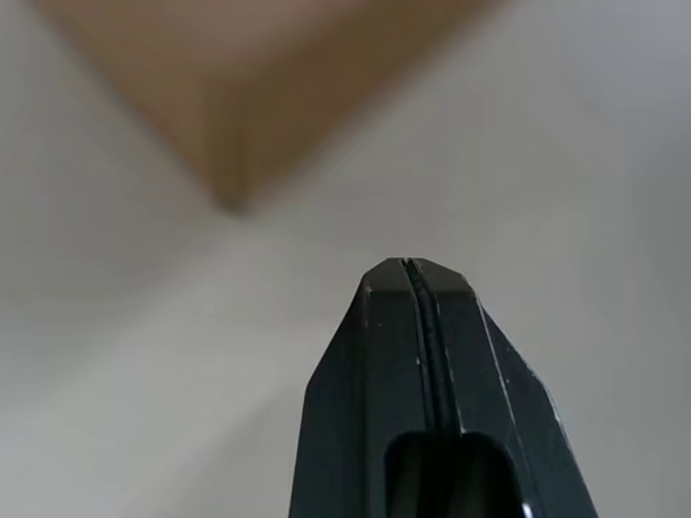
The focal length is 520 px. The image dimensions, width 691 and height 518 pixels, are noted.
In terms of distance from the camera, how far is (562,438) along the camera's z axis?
0.190ft

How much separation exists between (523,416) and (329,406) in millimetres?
22

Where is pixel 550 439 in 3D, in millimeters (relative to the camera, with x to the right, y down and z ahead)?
(23, 20, 58)

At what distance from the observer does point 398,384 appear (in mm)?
61

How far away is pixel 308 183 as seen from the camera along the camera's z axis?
0.137 meters

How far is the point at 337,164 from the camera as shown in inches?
5.48

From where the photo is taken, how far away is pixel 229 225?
0.132 meters

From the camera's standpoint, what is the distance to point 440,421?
6.0cm

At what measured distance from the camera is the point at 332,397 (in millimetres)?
63

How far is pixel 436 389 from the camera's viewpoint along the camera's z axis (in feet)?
0.204

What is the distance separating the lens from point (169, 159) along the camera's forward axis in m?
0.136

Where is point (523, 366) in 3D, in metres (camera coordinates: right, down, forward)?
(0.022, 0.013, 0.064)

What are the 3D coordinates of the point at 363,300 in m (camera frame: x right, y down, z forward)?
(0.003, 0.006, 0.073)
